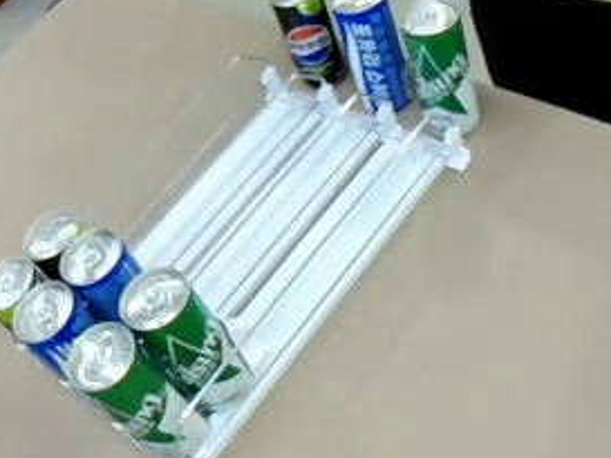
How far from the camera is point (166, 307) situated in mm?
542

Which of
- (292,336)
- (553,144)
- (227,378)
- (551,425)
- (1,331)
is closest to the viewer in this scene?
(551,425)

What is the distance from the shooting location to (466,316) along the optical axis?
0.631 metres

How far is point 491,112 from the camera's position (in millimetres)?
757

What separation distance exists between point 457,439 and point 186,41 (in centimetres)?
61.3

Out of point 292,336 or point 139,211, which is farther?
point 139,211

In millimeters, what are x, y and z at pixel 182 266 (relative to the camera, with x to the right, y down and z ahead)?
(-114, 34, 746)

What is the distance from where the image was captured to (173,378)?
22.47 inches

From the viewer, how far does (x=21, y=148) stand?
954mm

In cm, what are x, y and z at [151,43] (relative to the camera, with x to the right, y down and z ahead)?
(-19.5, -23.5, 100.0)

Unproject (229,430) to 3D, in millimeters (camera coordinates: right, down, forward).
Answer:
(-61, 158, 625)

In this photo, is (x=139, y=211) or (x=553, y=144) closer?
(x=553, y=144)

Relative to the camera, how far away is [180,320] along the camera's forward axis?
540 mm

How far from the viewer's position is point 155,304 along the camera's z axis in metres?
0.543

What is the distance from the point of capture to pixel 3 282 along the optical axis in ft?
2.077

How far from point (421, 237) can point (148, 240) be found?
0.264m

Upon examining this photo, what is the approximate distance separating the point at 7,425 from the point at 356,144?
422 millimetres

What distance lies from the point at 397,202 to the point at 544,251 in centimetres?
14.1

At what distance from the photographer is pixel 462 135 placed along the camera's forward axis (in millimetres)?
749

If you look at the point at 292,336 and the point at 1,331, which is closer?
the point at 292,336

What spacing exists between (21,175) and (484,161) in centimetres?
53.5

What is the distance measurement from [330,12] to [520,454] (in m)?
0.450

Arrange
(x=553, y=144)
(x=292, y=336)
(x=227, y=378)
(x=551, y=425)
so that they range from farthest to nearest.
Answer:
(x=553, y=144) > (x=292, y=336) > (x=227, y=378) > (x=551, y=425)
